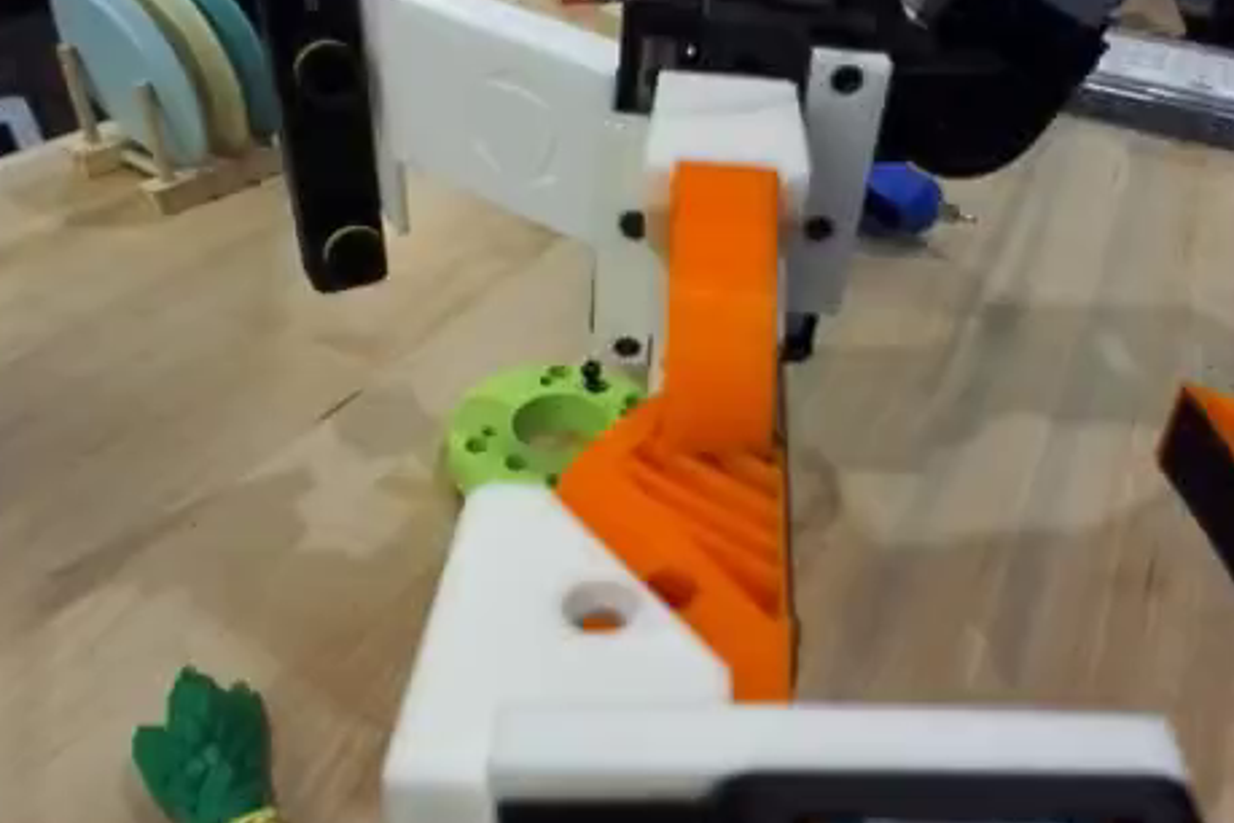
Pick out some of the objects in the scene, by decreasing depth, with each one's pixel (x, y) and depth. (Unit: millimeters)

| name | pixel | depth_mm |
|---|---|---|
| blue screwdriver | [901, 200] | 574 |
| green plastic ring | [528, 423] | 412 |

